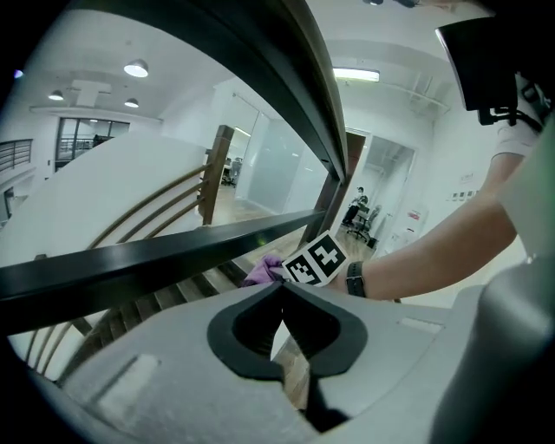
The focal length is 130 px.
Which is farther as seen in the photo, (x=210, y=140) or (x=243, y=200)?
(x=243, y=200)

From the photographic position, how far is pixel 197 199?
4.810 feet

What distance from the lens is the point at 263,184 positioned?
3.35 metres

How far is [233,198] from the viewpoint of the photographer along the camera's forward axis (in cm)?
332.0

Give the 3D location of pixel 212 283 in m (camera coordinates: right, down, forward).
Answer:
(-0.600, 0.587, 1.052)

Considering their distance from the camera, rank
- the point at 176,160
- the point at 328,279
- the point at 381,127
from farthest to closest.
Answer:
1. the point at 381,127
2. the point at 176,160
3. the point at 328,279

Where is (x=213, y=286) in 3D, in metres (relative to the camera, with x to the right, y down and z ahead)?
(-0.582, 0.607, 1.027)

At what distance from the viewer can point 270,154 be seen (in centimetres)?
316.4

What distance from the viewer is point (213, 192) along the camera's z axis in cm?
151.0

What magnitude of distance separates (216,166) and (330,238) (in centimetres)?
156.2

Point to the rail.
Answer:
[173, 256]

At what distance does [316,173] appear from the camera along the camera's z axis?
261.5 cm

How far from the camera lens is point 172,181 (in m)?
1.12

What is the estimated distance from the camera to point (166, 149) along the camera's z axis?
3.172 ft

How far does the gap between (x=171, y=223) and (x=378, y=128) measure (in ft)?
11.98

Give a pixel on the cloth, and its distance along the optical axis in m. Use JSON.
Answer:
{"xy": [264, 270], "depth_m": 0.345}

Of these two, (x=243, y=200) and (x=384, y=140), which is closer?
(x=384, y=140)

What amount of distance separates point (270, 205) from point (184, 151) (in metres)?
2.35

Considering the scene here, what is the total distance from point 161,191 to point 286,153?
2.66 m
